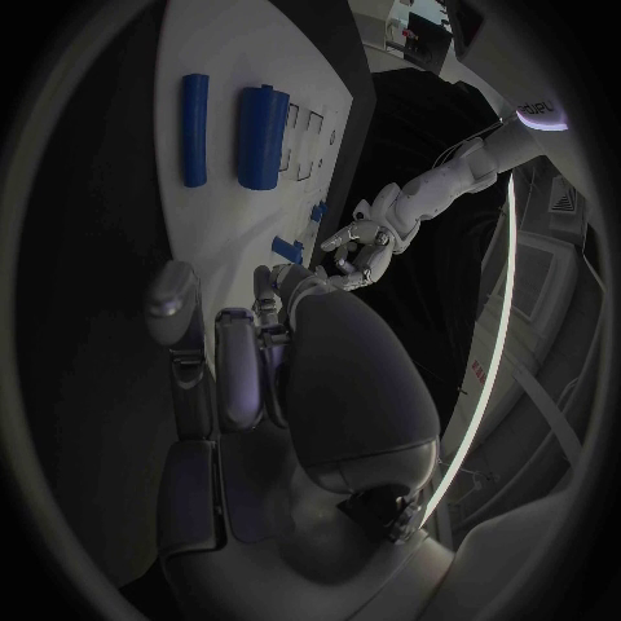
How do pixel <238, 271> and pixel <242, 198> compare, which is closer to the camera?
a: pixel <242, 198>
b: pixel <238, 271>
a
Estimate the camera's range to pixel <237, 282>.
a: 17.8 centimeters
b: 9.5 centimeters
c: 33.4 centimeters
a
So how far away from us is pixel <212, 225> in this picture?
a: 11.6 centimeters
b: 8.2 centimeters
a
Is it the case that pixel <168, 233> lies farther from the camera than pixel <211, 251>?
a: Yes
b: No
b
